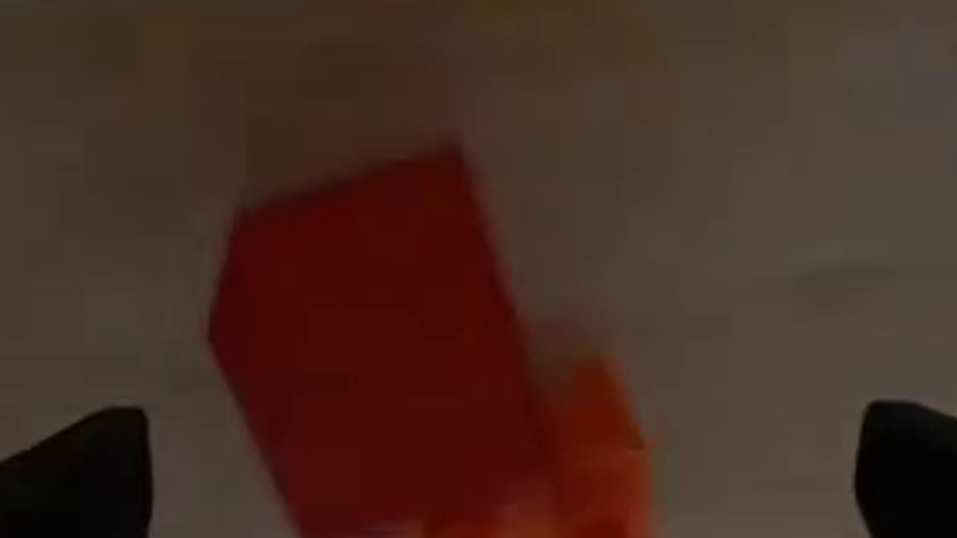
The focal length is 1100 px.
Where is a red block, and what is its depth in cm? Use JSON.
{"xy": [366, 329], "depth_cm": 11.5}
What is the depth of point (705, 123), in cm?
13.7
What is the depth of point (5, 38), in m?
0.127
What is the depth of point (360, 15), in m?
0.128
